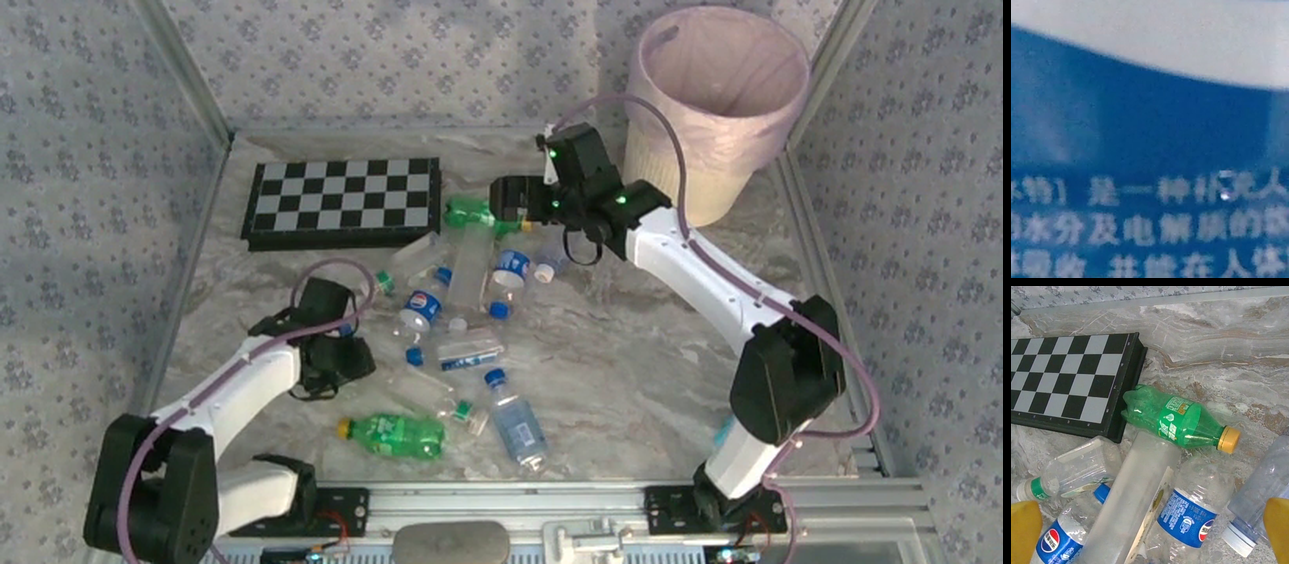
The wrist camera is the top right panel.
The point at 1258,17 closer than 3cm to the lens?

Nope

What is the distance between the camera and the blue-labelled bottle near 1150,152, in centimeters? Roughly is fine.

Roughly 5cm from the viewpoint.

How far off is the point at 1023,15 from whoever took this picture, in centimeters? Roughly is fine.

Approximately 5cm.

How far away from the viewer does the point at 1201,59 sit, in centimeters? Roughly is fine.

Its depth is about 5cm.

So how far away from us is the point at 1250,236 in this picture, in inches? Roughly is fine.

Estimated at 2in.

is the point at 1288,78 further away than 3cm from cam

Yep

